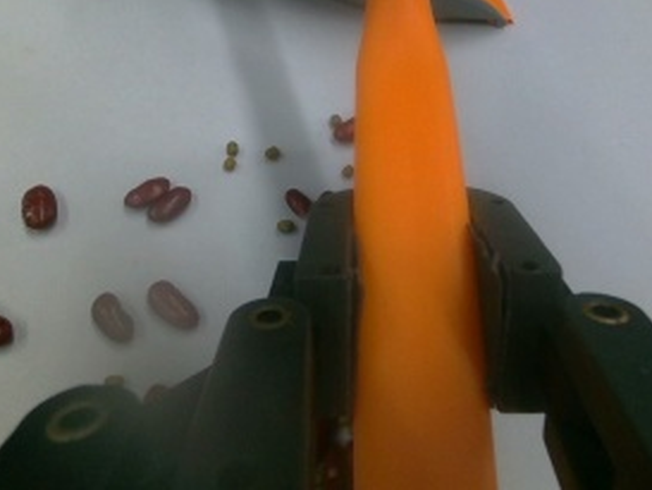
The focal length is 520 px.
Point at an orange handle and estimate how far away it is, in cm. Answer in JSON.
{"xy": [423, 436], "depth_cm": 7.3}
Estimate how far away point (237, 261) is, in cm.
15.8
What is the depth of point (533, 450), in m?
0.14
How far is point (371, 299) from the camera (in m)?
0.08
